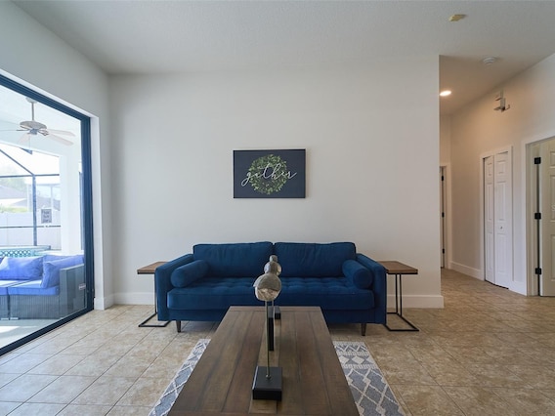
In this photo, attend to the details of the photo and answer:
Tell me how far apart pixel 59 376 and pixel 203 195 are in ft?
7.19

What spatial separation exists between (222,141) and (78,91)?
65.6 inches

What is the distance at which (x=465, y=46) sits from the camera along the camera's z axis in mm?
3140

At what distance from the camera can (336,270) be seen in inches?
124

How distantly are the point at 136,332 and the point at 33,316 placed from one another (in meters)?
1.00

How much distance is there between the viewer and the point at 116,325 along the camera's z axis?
9.56 feet

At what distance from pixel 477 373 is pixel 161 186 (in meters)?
3.67

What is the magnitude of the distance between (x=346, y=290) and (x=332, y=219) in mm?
1069

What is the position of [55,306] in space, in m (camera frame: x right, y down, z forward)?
(-2.36, 1.04, 2.91)

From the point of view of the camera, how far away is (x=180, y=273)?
2695mm

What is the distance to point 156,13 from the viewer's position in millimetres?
2523

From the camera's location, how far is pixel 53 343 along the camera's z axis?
2.54m

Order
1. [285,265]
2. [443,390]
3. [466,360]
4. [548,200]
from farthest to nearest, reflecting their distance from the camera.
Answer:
[548,200], [285,265], [466,360], [443,390]

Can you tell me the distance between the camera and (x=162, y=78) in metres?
3.60

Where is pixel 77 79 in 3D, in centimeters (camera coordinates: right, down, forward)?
(-225, -145, 309)

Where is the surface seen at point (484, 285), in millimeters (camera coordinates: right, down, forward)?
(3176, 1194, 4321)

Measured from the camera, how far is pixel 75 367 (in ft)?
6.98

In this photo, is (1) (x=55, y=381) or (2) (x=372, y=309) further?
(2) (x=372, y=309)

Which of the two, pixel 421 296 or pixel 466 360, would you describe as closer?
pixel 466 360

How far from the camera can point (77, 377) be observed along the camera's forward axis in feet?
6.57

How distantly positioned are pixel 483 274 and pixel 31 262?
6.14 meters

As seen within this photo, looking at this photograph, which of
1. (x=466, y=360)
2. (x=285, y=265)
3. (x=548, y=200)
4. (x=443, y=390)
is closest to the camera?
(x=443, y=390)

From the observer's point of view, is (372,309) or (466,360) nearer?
(466,360)
